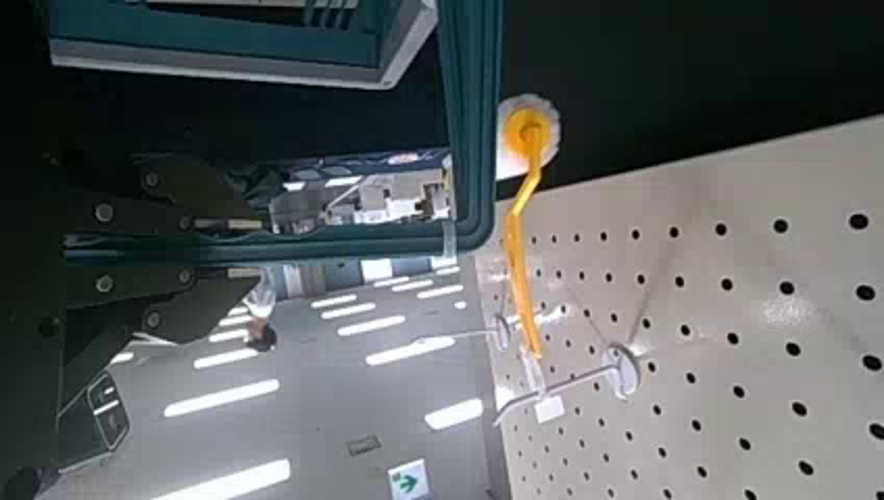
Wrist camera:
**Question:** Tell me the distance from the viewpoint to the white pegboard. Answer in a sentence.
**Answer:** In this image, the depth of the white pegboard is roughly 22.3cm.

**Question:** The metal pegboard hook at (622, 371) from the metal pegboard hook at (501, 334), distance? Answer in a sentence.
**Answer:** The vector from the metal pegboard hook at (622, 371) to the metal pegboard hook at (501, 334) has a length of 16.8cm.

